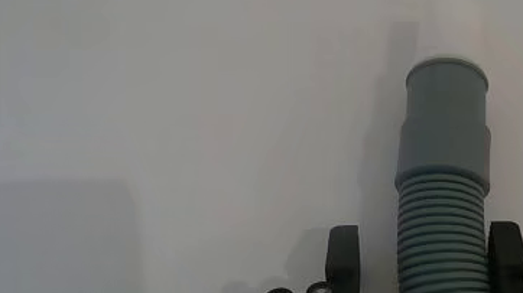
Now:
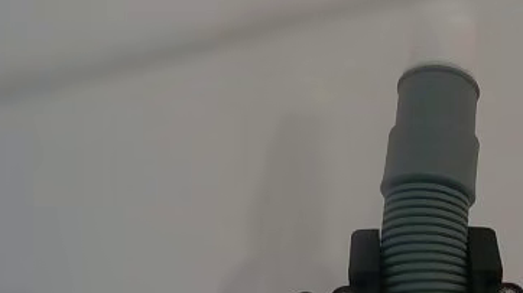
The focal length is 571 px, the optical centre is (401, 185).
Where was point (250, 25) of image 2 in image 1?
out of view
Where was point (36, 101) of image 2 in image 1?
out of view
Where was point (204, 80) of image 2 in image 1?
out of view
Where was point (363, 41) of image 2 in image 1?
out of view
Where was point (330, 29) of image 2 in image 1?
out of view
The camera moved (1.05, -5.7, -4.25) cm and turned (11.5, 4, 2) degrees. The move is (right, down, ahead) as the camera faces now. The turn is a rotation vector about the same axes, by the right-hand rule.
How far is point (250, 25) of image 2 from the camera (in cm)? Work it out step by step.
Match in image 1: out of view, so can't triangulate
Depth ~ 31.9 cm
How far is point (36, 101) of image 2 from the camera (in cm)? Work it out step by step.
Match in image 1: out of view, so can't triangulate
Depth ~ 29.5 cm
